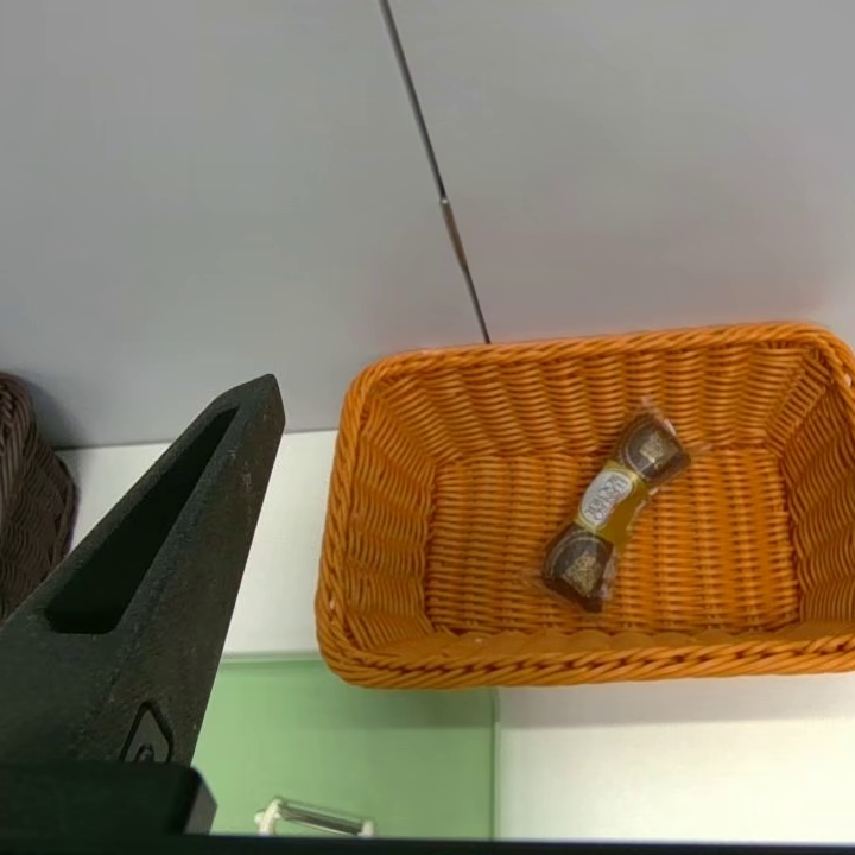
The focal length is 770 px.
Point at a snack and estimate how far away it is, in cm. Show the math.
Position in the image: (651, 458)
Edges: (564, 595), (667, 421)
Span in pixels = sqrt((667 - 564)^2 + (595 - 421)^2) = 202 px
Physical span: about 11.9 cm
Distance from the camera = focal length * physical span / span in pixels = 770 * 11.9 / 202 = 45.4 cm
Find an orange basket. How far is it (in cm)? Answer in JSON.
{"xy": [762, 589], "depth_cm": 44.6}
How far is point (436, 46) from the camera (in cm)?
30.6
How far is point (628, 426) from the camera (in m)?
0.468
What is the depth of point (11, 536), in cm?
46.3
